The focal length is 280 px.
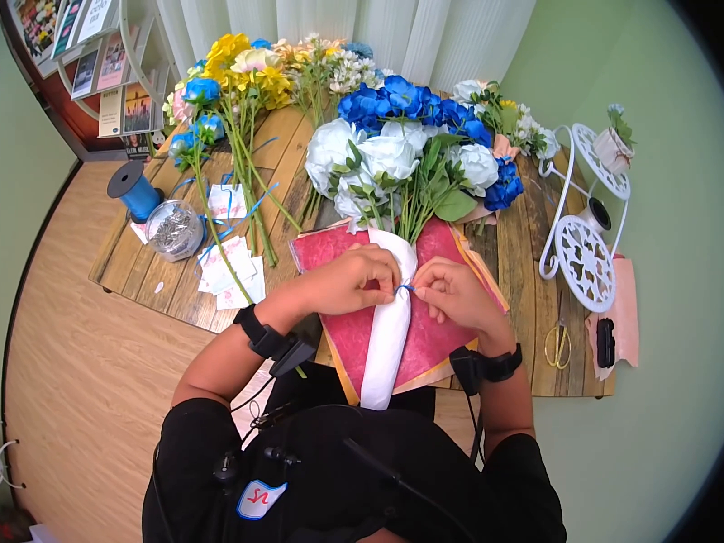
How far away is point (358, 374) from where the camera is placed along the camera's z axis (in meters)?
0.375

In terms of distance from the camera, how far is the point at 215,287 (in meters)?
0.390

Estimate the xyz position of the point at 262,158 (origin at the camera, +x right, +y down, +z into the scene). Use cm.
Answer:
(-20.0, -23.2, 51.0)

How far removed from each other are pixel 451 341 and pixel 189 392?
36.8cm

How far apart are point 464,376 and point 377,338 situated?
133mm

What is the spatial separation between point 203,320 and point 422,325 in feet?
1.098

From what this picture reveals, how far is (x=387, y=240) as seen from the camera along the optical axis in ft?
1.239

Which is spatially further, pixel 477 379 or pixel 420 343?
pixel 420 343

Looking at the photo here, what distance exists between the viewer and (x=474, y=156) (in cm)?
39.4

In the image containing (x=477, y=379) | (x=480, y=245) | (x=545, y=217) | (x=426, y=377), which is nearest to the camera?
(x=477, y=379)

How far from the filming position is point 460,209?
0.452 metres

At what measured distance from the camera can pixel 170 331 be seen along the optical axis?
0.998 meters

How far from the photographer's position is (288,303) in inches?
11.62

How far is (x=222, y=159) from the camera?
49.6 cm

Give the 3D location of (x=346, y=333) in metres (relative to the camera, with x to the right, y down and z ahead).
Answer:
(-0.021, 0.088, 0.388)

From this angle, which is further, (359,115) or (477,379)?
(359,115)

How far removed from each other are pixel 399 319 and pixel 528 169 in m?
0.582

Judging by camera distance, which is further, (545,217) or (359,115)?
(545,217)

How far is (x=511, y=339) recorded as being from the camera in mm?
311

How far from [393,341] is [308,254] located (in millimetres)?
181

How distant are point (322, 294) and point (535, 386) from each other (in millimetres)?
414

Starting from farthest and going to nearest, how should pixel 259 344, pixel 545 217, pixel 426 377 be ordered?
pixel 545 217
pixel 426 377
pixel 259 344

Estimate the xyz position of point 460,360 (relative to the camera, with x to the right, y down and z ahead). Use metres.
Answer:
(0.132, 0.116, 0.339)
